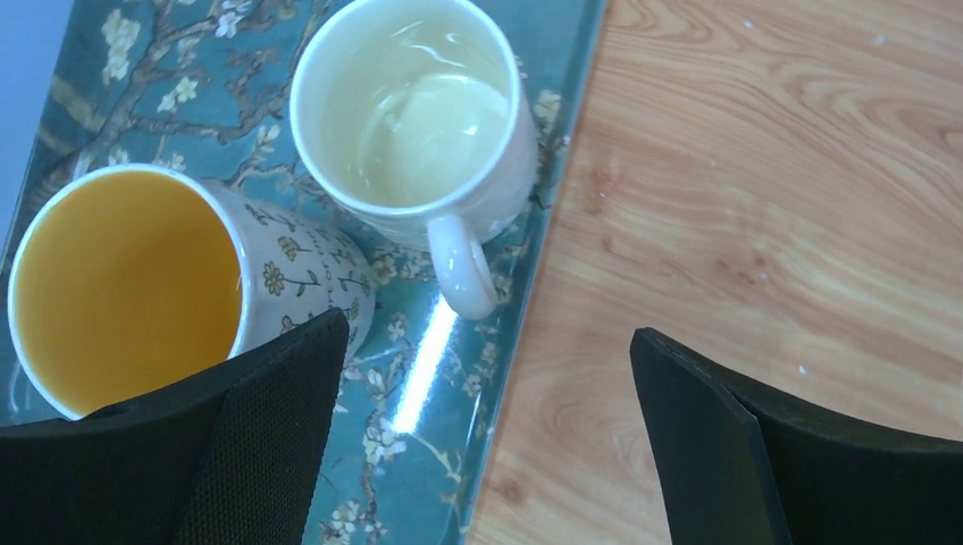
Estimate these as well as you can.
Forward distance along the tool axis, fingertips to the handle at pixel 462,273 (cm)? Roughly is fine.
4 cm.
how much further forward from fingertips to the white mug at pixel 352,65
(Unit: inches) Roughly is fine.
5 in.
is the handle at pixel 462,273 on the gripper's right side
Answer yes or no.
No.
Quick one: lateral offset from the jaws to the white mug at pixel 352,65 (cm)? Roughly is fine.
Left 6 cm.
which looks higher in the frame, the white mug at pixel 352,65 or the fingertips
The white mug at pixel 352,65.
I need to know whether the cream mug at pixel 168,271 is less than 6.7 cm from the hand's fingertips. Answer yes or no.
No.
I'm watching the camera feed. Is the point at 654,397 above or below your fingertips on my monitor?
Below.
